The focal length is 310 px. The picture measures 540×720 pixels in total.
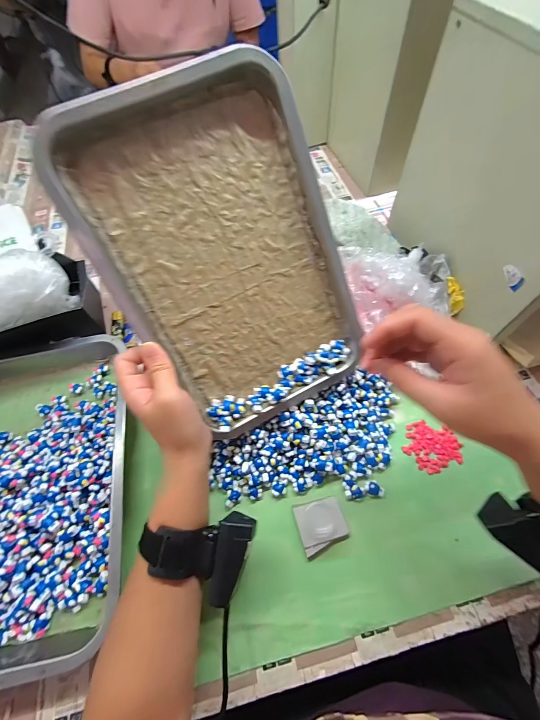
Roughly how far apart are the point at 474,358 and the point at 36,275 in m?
0.475

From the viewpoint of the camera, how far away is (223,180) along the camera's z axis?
0.279 m

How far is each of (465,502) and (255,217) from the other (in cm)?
37.2

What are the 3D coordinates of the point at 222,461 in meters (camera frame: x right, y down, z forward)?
(-0.055, 0.118, 0.359)

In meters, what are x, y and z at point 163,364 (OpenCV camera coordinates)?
(-0.096, 0.004, 0.279)

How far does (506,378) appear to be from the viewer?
0.647 feet

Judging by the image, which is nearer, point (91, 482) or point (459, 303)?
point (91, 482)

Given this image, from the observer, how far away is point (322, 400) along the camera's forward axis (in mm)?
369

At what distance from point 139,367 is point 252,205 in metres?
0.189

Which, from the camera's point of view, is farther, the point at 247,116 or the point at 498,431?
the point at 247,116

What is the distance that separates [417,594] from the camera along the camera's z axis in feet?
0.982

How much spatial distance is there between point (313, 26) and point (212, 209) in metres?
0.528

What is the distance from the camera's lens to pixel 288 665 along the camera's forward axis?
28.2cm

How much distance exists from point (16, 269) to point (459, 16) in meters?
0.567

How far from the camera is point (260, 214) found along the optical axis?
0.297 m

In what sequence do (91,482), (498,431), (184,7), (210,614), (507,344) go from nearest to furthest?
(498,431) → (210,614) → (91,482) → (507,344) → (184,7)

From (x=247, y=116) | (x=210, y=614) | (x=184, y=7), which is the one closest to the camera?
(x=247, y=116)

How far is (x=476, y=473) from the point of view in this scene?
34.5 centimetres

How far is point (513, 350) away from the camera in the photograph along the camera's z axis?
401 millimetres

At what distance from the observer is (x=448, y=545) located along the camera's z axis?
31.8 cm

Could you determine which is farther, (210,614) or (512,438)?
(210,614)

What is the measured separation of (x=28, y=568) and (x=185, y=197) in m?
0.401

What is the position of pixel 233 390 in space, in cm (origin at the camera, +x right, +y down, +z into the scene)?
(-4.1, 3.4, 34.5)
